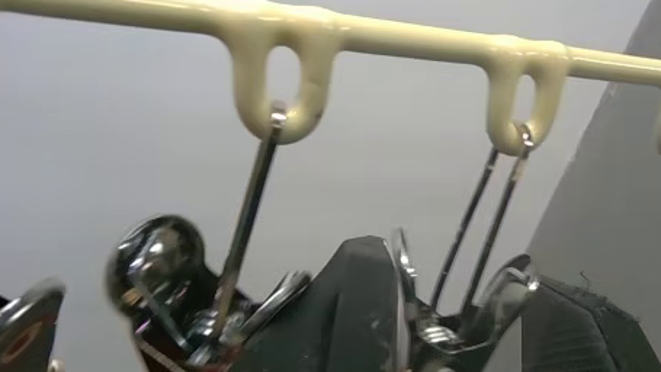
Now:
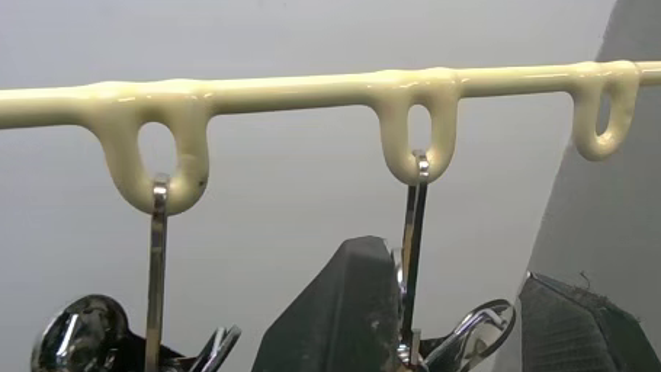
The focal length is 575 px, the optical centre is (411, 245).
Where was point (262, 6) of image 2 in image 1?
out of view
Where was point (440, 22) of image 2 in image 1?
[464, 13]
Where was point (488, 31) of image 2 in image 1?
[510, 28]
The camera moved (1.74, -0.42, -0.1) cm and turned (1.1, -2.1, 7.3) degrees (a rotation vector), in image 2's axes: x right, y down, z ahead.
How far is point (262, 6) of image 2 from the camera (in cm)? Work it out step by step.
Match in image 1: out of view, so can't triangulate
Depth ≈ 57.6 cm
